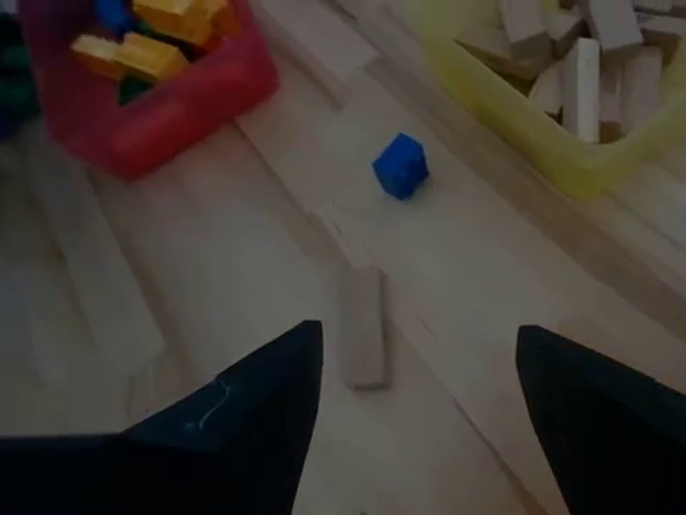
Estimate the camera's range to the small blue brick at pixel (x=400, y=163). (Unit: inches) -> 12.1 inches
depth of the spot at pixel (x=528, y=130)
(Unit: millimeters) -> 283 millimeters
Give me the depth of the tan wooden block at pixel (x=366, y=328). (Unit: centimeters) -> 29.0 centimeters
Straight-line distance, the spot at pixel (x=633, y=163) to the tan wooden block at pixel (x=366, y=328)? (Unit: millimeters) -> 198 millimeters
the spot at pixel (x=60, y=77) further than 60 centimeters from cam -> Nope
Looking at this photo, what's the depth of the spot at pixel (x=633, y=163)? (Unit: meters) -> 0.278 meters
